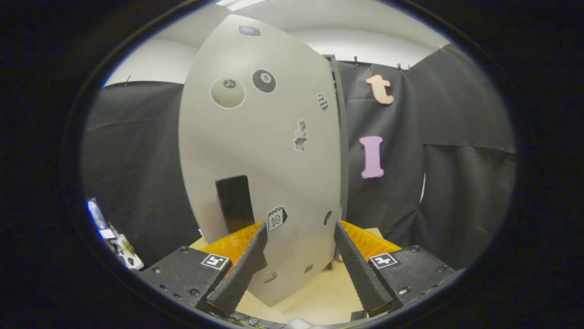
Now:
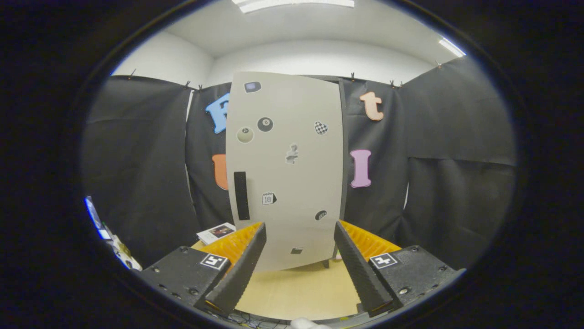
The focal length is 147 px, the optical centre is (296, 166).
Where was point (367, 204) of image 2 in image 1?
[381, 199]
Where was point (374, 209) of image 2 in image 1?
[389, 203]
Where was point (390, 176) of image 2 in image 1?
[405, 166]
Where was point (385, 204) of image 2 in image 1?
[401, 197]
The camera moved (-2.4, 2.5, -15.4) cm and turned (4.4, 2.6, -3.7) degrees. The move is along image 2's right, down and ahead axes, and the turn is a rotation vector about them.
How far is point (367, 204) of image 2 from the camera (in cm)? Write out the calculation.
In image 1: (381, 199)
Lens distortion: too large to triangulate
Depth: about 109.1 cm
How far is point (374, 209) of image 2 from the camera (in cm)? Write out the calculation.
In image 1: (389, 203)
Lens distortion: too large to triangulate
Depth: about 108.2 cm
